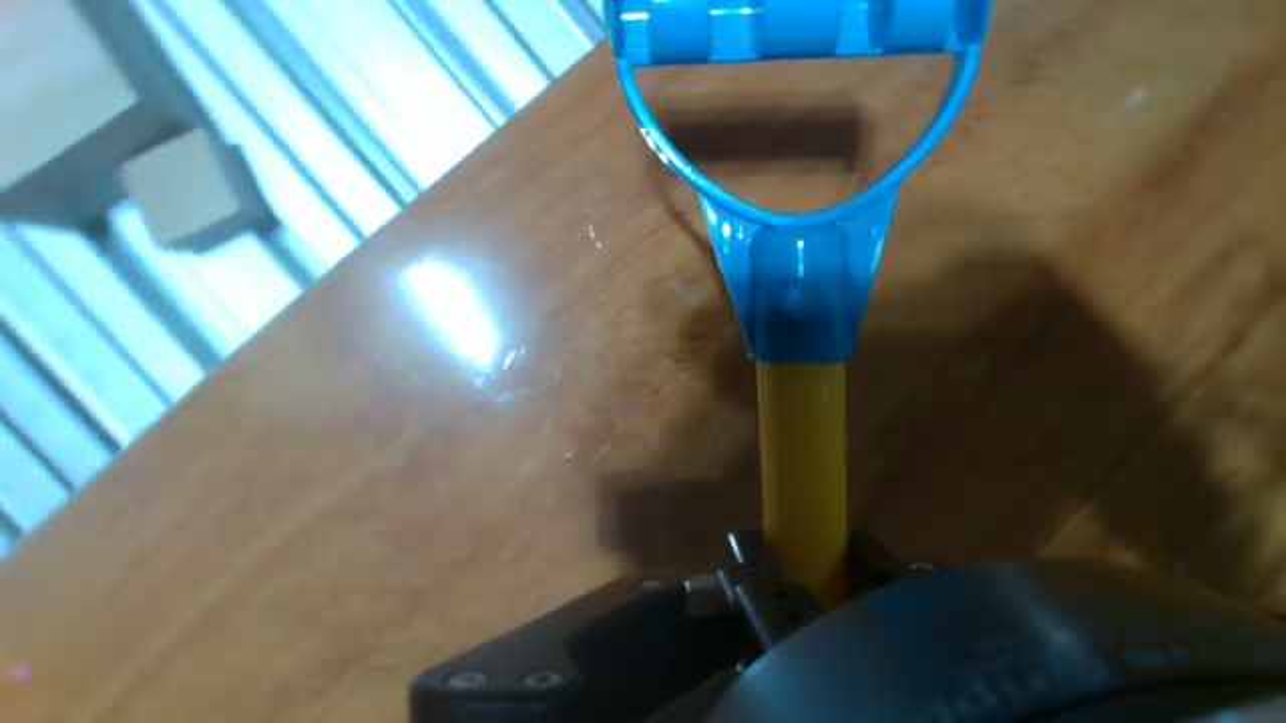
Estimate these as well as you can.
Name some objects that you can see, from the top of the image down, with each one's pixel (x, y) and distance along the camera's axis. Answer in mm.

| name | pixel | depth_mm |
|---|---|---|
| white box | [85, 91] | 264 |
| white box | [195, 191] | 293 |

